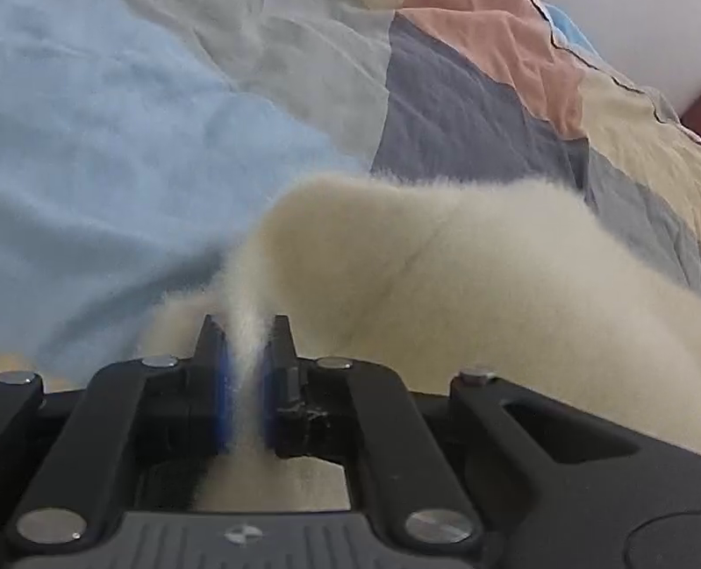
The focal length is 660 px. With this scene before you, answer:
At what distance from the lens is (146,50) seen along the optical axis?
240 millimetres

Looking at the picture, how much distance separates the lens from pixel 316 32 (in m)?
0.326

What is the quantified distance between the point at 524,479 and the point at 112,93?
7.82 inches

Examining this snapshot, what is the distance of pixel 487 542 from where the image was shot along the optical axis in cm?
6.6

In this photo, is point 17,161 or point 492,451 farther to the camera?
point 17,161

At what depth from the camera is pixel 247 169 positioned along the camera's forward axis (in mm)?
237

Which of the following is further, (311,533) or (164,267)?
(164,267)

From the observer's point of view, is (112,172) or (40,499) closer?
(40,499)

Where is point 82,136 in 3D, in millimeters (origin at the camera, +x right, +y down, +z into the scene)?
(-88, -48, 200)

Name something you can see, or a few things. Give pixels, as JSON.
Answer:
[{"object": "cream knitted garment", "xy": [468, 267]}]

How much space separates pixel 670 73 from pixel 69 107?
7.343 ft

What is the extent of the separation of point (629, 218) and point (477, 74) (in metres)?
0.144

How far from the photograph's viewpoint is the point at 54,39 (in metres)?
0.215

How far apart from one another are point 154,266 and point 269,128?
0.319 ft

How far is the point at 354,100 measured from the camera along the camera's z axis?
0.312 metres

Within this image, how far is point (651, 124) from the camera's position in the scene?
1.772ft

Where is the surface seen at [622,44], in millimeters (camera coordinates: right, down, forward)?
(931, -751, 1956)

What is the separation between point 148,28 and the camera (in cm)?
24.7
